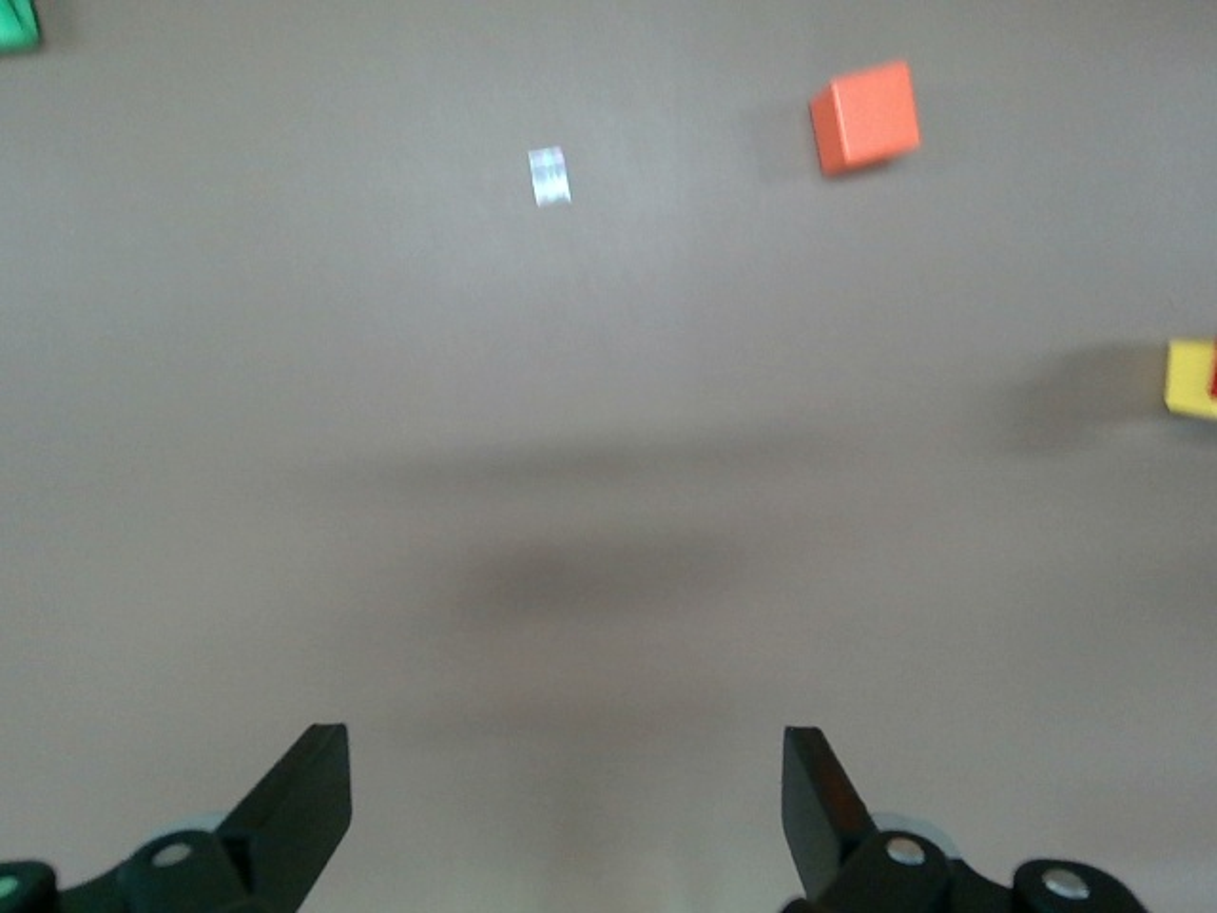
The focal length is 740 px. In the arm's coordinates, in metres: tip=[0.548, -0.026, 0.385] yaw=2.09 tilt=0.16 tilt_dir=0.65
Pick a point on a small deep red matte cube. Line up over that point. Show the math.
Small deep red matte cube: pixel (864, 115)
Going straight down, the gripper lands at: (588, 420)
Gap right in the picture ≈ 0.180 m
Gap up in the picture ≈ 0.198 m
Picture right, in the arm's axes = (cos(yaw), sin(yaw)) = (cos(2.09), sin(2.09)) = (-0.496, 0.868)
Picture up, in the arm's axes = (-sin(yaw), cos(yaw)) = (-0.868, -0.496)
Move = gap right · picture right + gap up · picture up = 0.180 · (-0.496, 0.868) + 0.198 · (-0.868, -0.496) = (-0.261, 0.058) m
Goal = tip + move = (0.548, -0.026) + (-0.261, 0.058) = (0.287, 0.032) m
Length of the move = √((-0.261)² + 0.058²) = 0.267 m
Lined up before the move (within 0.02 m)? 0.267 ≥ 0.02, so no
